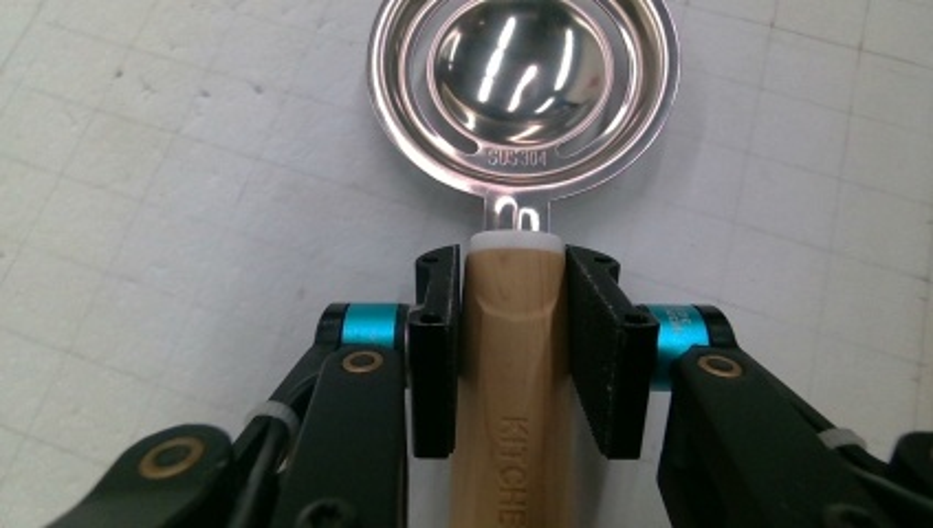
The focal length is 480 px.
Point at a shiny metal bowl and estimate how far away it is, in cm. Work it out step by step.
Pixel: (522, 86)
Edges: (377, 114), (665, 114)
Size in pixels = 665 - 377 = 288 px
Real size ≈ 6.0 cm
Distance = focal length · real size / size in pixels = 480 · 6.0 / 288 = 10.0 cm
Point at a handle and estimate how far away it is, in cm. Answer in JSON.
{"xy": [513, 489], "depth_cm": 7.6}
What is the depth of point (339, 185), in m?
0.122
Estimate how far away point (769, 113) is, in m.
0.125
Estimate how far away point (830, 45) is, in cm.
12.9
